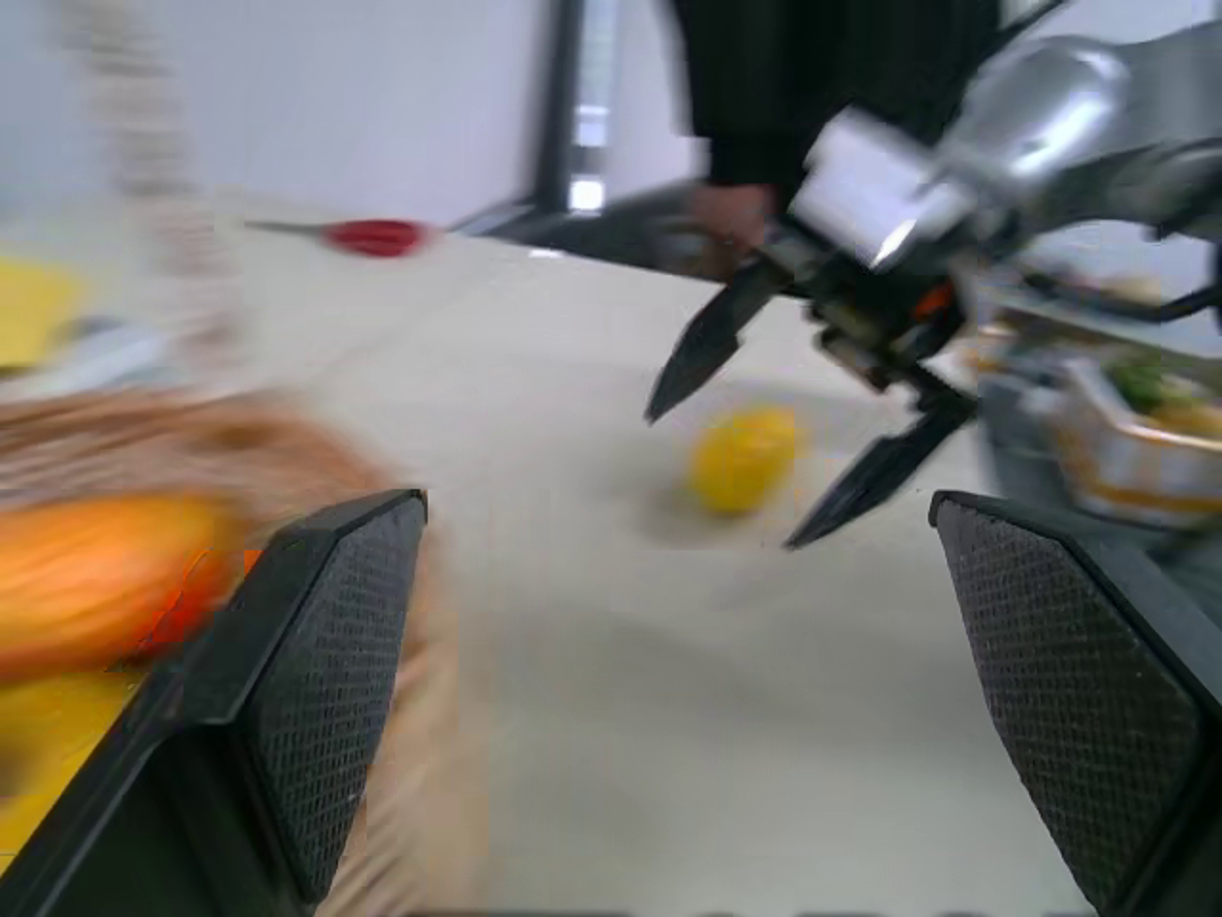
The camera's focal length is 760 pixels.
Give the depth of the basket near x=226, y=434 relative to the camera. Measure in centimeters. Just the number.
22.2
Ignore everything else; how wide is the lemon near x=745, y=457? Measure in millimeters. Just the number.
41
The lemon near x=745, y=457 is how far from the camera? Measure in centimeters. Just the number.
35.1
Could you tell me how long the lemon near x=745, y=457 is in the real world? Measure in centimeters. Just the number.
6.5
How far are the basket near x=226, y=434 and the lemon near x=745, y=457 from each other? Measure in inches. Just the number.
8.6
